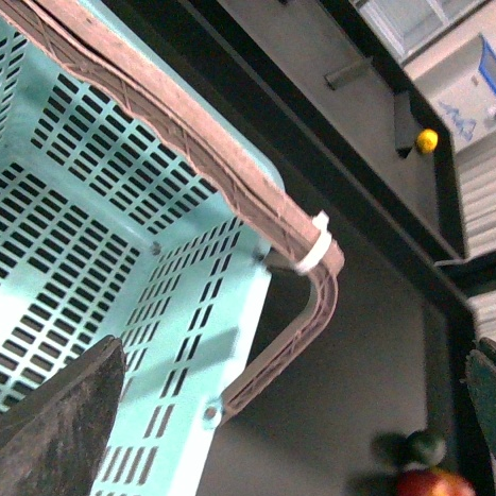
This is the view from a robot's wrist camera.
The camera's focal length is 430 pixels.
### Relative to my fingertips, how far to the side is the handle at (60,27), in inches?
Left 3.2 in

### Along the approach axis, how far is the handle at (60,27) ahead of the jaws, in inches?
About 3.9 in

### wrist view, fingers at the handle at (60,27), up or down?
Up

